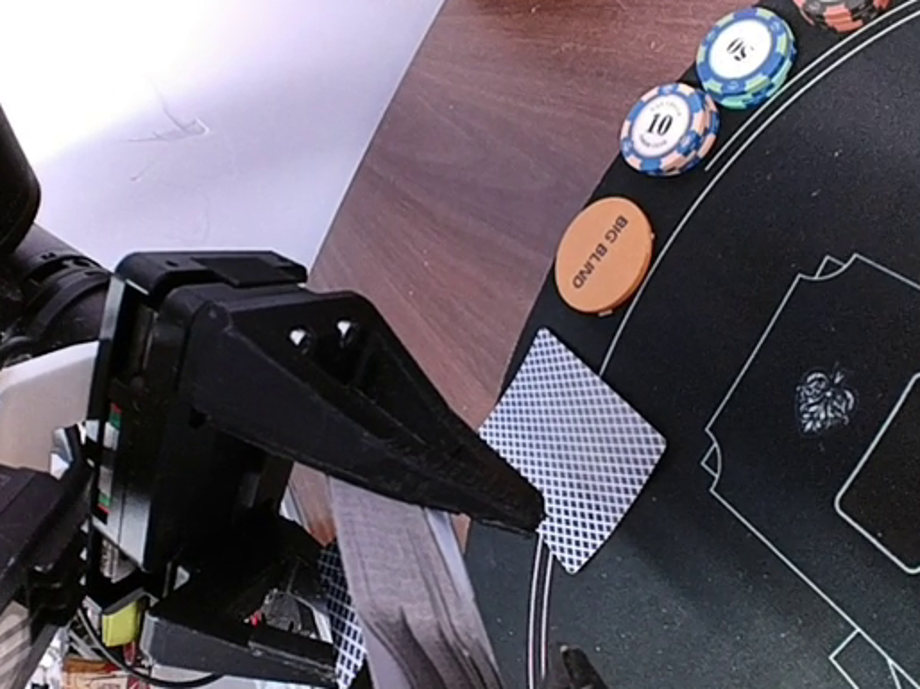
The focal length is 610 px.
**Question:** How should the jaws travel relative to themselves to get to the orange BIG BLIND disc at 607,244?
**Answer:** Looks like 5.4 cm right, 3.2 cm up and 17.0 cm forward.

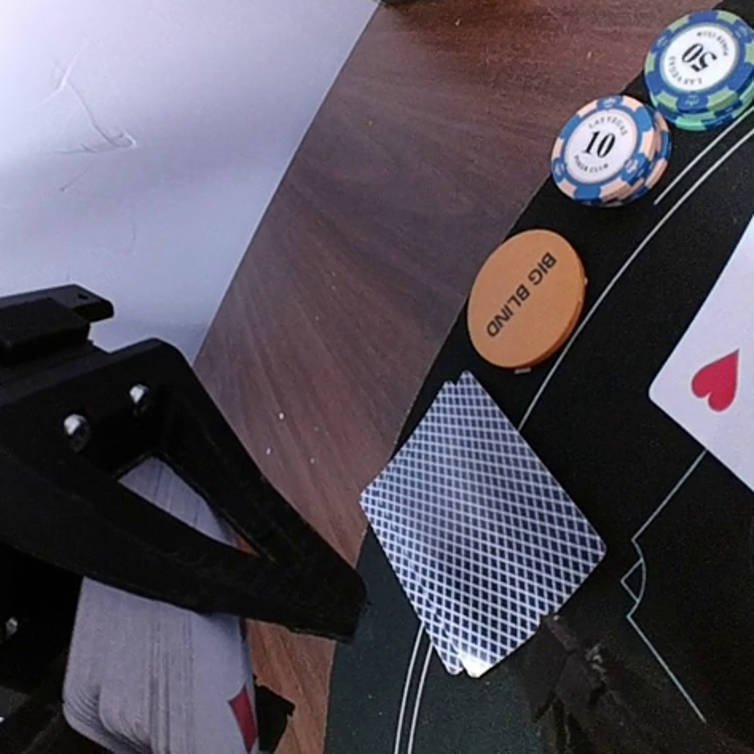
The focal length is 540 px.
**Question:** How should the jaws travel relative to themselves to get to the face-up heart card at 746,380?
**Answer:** Looks like 9.6 cm right, 4.3 cm up and 3.1 cm forward.

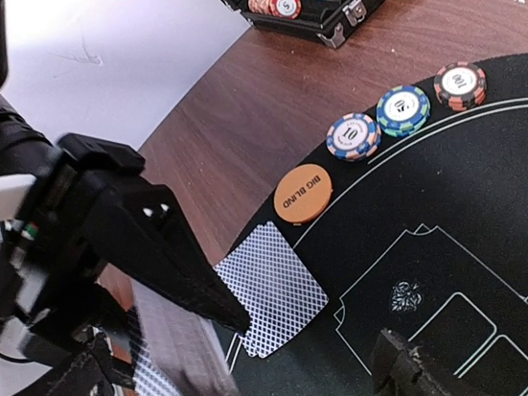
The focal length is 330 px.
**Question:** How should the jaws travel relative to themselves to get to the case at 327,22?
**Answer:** Looks like 8.4 cm right, 11.7 cm up and 26.4 cm forward.

